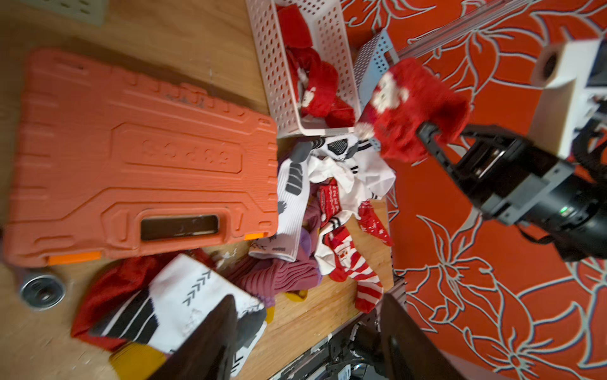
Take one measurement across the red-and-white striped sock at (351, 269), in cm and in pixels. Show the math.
Actual size ≈ 8.1 cm
Edge pixels: (336, 280), (365, 261)
Size in pixels = sqrt((365 - 336)^2 + (280 - 261)^2) = 35 px
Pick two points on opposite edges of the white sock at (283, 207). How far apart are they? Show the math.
Actual size ≈ 16.3 cm
Edge pixels: (271, 257), (295, 162)
Size in pixels = sqrt((295 - 271)^2 + (257 - 162)^2) = 98 px
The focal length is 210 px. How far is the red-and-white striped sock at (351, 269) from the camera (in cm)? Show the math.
Depth = focal length * actual size / size in pixels = 210 * 8.1 / 35 = 48.6 cm
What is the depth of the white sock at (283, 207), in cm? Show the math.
Depth = focal length * actual size / size in pixels = 210 * 16.3 / 98 = 34.9 cm
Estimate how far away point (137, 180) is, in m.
0.23
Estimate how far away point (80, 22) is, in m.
0.25
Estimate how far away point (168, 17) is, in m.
0.31
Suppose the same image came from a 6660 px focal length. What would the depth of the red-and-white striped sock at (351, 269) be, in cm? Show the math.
Depth = focal length * actual size / size in pixels = 6660 * 8.1 / 35 = 1541.3 cm
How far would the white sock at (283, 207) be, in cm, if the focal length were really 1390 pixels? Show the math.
Depth = focal length * actual size / size in pixels = 1390 * 16.3 / 98 = 231.2 cm
